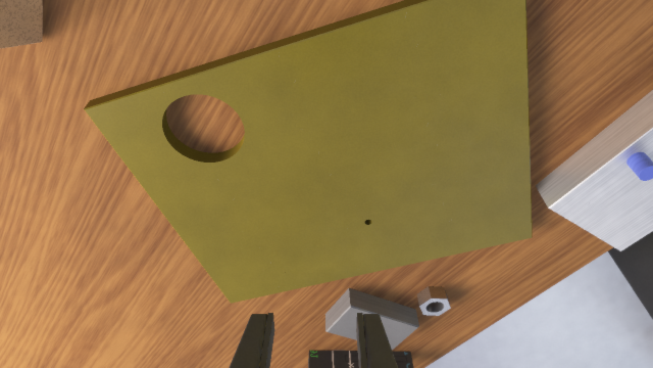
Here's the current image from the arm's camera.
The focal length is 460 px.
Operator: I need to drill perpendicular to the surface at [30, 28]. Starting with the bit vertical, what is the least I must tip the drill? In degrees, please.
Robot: 58
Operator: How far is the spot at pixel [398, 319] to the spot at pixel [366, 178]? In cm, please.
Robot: 12
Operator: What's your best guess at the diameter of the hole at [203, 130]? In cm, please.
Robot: 4
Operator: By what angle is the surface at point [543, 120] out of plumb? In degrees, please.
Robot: 90
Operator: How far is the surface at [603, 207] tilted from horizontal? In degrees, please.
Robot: 0
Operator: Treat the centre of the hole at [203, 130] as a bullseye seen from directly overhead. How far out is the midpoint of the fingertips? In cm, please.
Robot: 5
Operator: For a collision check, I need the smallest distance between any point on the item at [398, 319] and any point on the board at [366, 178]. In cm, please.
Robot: 2
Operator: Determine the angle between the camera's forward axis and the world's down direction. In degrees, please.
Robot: 40
